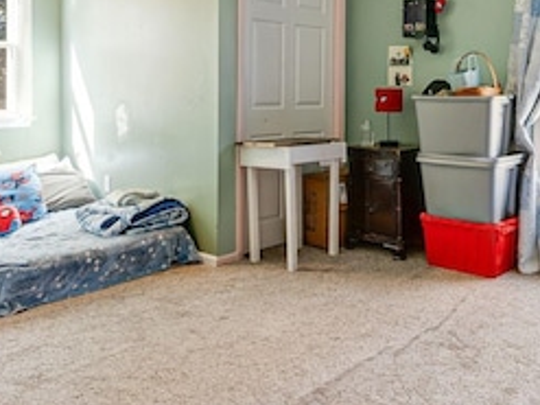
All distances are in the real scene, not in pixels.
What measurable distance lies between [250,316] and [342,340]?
21.9 inches

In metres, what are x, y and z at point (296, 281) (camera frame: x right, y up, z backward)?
(0.18, -0.44, -3.79)

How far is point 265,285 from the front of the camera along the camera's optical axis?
3.74 meters

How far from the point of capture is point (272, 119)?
14.6 ft

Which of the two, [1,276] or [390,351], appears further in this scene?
[1,276]

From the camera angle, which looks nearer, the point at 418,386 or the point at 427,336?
the point at 418,386

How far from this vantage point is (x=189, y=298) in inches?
142

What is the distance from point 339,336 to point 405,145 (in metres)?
1.85

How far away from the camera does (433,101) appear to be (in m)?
3.74

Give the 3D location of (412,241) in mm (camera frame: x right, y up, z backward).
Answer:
(1006, -267, -4317)

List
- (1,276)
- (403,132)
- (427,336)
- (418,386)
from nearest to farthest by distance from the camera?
(418,386)
(427,336)
(1,276)
(403,132)

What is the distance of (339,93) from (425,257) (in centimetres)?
146

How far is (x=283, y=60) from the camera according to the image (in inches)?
175

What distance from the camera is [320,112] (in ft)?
15.6

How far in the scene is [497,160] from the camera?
3535 mm

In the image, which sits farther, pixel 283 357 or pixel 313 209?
pixel 313 209

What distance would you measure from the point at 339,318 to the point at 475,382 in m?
0.86

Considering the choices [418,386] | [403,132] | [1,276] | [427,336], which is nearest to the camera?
[418,386]

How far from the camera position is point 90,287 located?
3880mm

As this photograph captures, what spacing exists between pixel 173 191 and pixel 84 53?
1.54 meters

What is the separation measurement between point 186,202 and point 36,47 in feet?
6.64

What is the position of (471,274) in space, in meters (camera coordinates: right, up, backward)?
(1.23, -0.44, -3.73)

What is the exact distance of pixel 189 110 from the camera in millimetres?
4269
